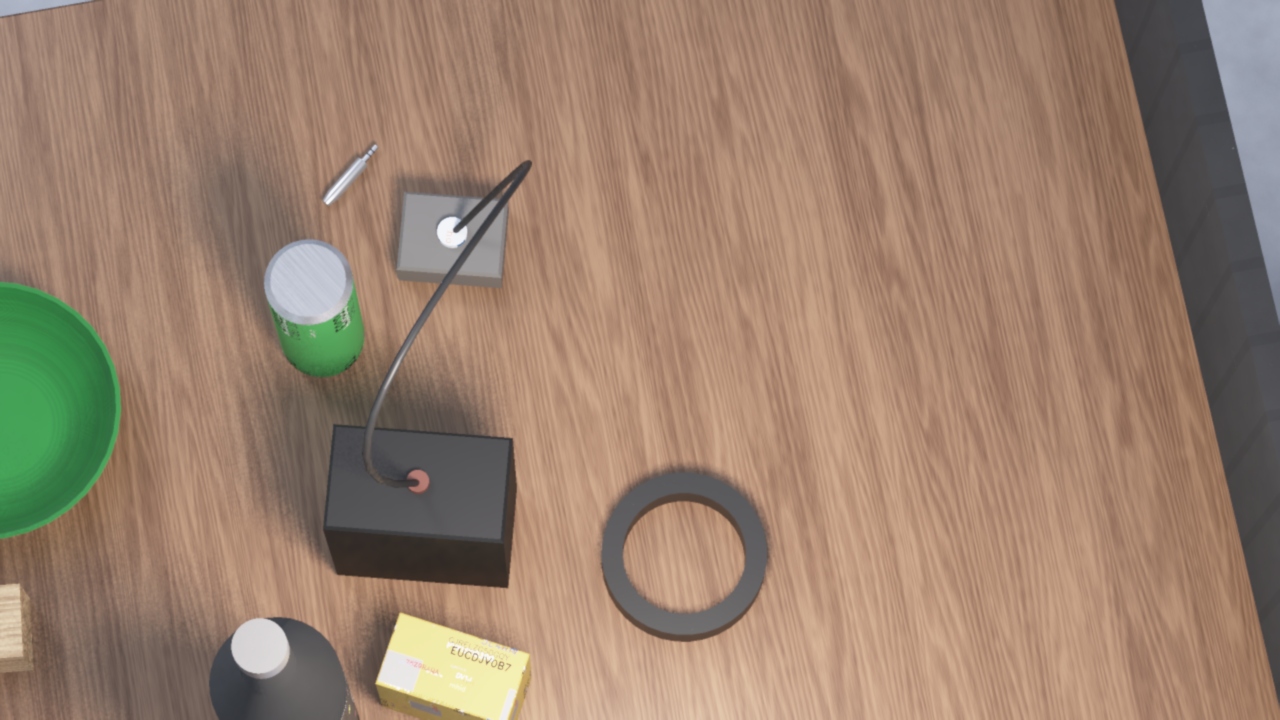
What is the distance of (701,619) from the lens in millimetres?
2390

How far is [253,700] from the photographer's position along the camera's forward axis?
85.34 inches

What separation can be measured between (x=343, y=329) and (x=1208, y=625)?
56.5cm

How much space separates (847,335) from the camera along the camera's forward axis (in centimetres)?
246.2

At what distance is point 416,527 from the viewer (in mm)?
2286

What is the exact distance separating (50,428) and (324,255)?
23.3 cm

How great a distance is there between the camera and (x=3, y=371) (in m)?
2.445

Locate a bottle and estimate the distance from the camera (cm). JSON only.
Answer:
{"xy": [279, 674], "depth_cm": 212.3}

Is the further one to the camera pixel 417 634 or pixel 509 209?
pixel 509 209

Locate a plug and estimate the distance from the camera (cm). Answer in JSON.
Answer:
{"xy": [348, 178], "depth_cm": 247.5}

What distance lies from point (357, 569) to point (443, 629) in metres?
0.094

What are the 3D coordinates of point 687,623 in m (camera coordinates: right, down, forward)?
(0.029, 0.161, 2.389)

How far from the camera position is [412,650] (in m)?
2.323

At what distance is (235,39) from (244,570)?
34.8 cm

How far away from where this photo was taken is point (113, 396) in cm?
240.1

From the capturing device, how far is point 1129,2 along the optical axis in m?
2.472

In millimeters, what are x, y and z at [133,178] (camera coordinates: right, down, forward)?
(-322, -115, 2482)

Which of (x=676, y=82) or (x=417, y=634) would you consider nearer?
(x=417, y=634)
